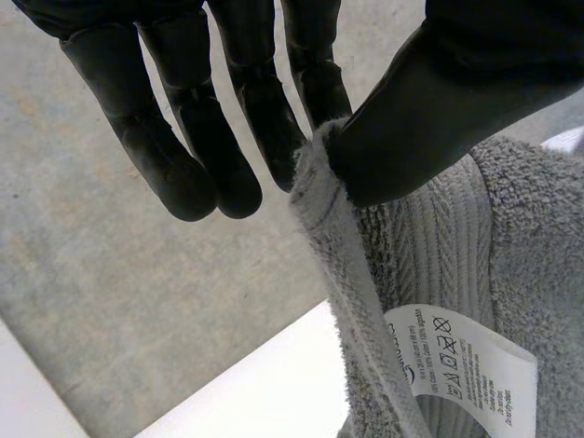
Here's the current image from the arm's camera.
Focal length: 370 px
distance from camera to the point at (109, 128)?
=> 26.0 in
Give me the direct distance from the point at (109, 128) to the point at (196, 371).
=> 18.7 in
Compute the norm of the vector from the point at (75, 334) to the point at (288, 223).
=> 17.0 in
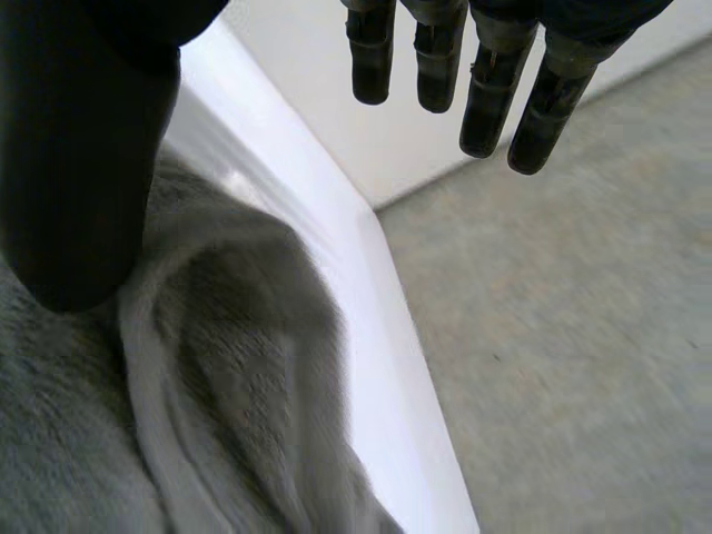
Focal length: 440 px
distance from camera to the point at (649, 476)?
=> 18.7 in
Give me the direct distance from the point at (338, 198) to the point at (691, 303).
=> 18.6 in
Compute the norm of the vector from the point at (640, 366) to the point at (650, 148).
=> 13.4 in
